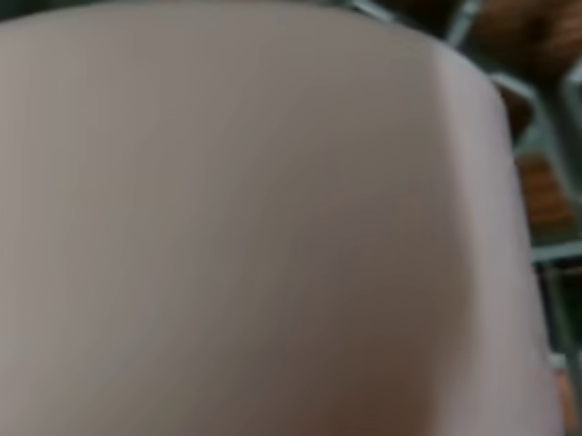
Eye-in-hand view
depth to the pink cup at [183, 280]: 2.1 inches
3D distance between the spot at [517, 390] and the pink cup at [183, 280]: 1.4 inches
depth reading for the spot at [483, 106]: 3.1 inches
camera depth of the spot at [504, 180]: 3.1 inches
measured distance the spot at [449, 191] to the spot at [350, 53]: 0.6 inches
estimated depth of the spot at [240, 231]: 2.1 inches
